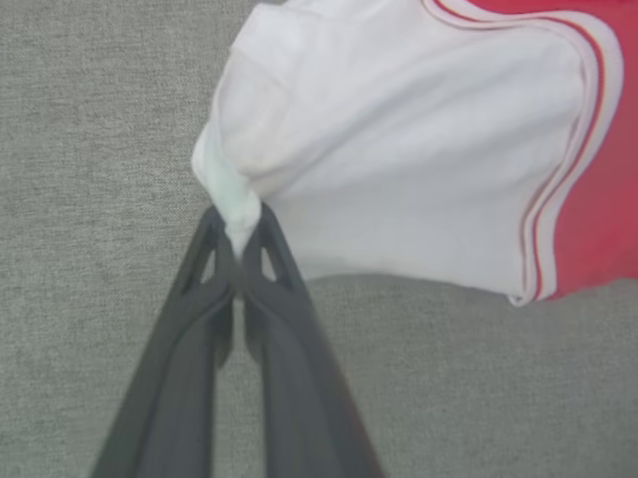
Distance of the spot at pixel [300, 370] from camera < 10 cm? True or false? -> true
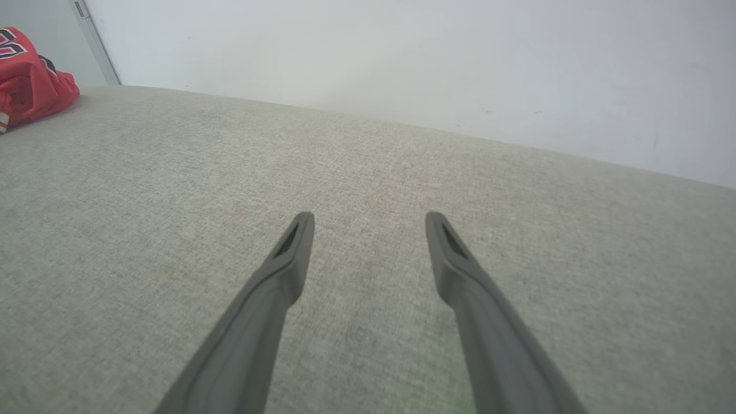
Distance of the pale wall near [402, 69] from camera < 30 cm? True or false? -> false
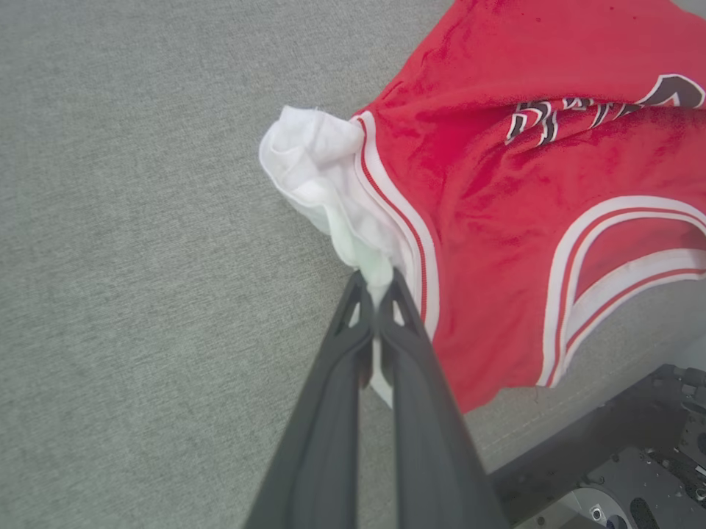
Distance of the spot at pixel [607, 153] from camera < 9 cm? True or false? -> false
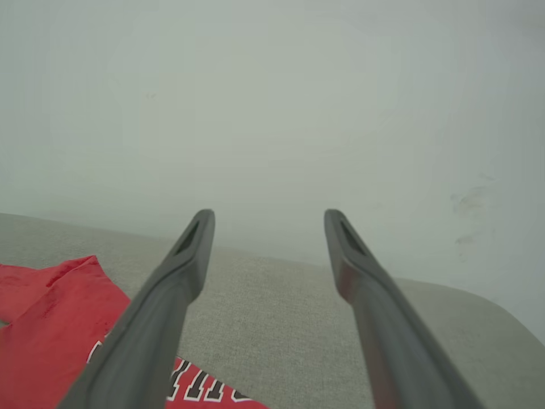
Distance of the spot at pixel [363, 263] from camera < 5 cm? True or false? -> false
